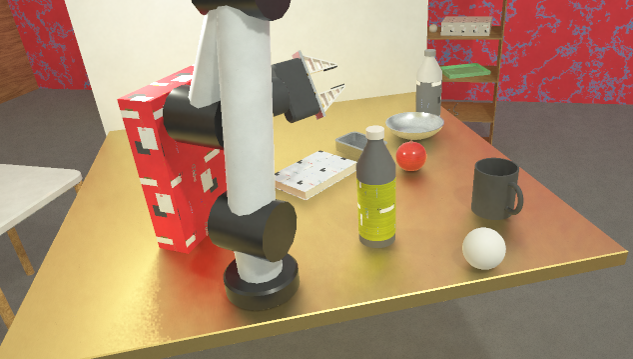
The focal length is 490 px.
Say the depth of the bowl seen at (414, 125). (in cm)
Answer:
132.2 centimetres
How far away from the viewer does the point at (372, 244) sit (cm)?
Answer:
85.0 centimetres
the depth at the mug seen at (496, 189) (cm)?
Answer:
87.1 centimetres
The ball seen at (483, 248) from the bowl seen at (414, 125), distance (cm)?
Answer:
63.4 centimetres
Can you tell how far the ball seen at (483, 248) is from the camera (cm)?
Answer:
74.0 centimetres
What is the distance between the camera and the bottle seen at (428, 85) (cm)?
Answer:
130.1 centimetres
Find the distance between the point at (206, 57) and the camera. (in cm)
Answer:
65.5 centimetres
What's the distance from my viewpoint to the point at (306, 181) (cm)?
Answer:
105.2 centimetres
